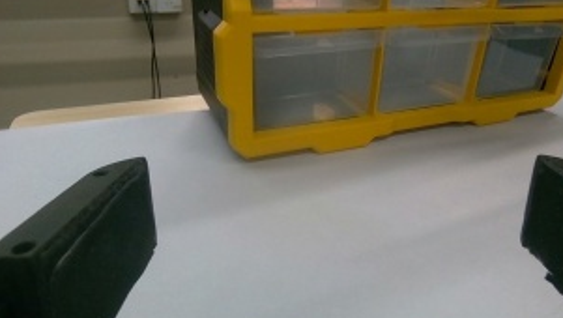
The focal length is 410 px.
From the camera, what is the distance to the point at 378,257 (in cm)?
25.4

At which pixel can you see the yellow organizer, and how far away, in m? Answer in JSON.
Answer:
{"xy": [397, 64], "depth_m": 0.373}

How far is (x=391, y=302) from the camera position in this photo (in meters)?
0.223

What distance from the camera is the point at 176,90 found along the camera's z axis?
157.3 centimetres

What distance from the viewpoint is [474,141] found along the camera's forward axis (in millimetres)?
397

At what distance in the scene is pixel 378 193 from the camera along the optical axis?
1.034 feet

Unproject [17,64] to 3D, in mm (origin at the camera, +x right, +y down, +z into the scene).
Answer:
(-878, -315, 1371)

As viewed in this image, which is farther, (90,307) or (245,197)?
(245,197)

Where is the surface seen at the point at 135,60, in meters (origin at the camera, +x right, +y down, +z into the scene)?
(-0.527, -0.356, 1.479)

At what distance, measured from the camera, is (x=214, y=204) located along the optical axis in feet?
0.981

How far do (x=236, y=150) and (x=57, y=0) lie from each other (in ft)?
4.254

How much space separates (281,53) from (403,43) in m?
0.114

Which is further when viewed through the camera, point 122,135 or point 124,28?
point 124,28

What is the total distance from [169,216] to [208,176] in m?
0.054

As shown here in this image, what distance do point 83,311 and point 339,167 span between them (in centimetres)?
29.1

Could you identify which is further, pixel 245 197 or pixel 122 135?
pixel 122 135

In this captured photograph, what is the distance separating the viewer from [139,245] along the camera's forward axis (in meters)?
0.088

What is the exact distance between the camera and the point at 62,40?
1.376 meters
